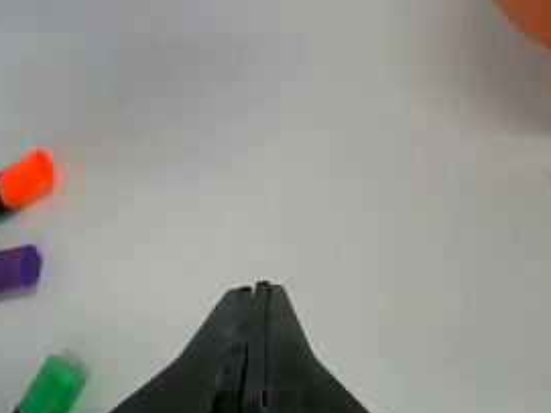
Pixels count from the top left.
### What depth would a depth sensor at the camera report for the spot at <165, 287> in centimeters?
41.6 cm

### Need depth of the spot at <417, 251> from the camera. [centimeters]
34.8 cm

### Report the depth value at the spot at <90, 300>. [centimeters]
44.1 cm

